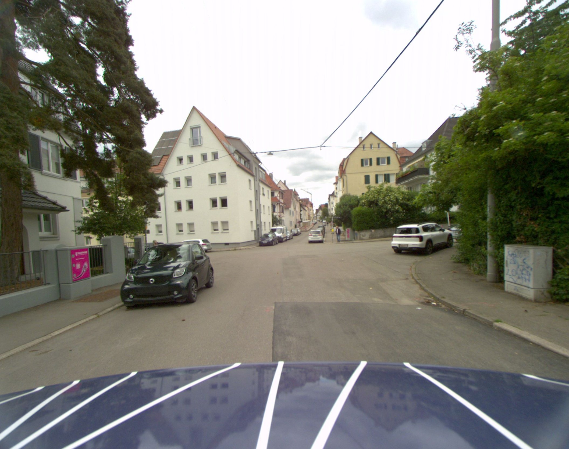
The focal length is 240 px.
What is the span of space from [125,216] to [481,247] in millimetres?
15795

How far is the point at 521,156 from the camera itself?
4.71 metres

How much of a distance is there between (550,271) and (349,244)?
17.8 metres

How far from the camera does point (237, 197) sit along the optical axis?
92.7 feet

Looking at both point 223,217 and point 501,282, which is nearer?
point 501,282

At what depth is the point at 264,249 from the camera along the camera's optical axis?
976 inches

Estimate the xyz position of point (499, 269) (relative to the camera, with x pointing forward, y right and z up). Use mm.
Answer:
(6319, 5522, -1162)

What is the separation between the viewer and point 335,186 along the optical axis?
232ft

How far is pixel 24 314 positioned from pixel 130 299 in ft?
8.60

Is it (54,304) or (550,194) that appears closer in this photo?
(550,194)

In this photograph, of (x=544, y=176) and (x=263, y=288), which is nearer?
(x=544, y=176)

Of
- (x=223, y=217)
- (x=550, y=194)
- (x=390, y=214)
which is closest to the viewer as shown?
(x=550, y=194)

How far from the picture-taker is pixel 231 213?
28.4m

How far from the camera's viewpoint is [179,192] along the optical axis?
30074 millimetres

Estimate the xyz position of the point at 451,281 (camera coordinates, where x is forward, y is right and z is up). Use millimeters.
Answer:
(7585, 5185, -1776)

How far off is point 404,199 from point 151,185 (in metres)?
24.5

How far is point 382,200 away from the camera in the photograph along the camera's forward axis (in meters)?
26.1

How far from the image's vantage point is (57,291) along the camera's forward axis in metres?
6.38

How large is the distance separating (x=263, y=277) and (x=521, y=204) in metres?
7.78

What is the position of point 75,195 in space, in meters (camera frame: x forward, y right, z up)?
(14.58, -12.47, 1.71)

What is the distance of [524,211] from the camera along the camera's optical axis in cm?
535

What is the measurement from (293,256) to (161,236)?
2166 cm

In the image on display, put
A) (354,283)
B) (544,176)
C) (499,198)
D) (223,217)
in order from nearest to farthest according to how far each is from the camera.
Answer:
1. (544,176)
2. (499,198)
3. (354,283)
4. (223,217)
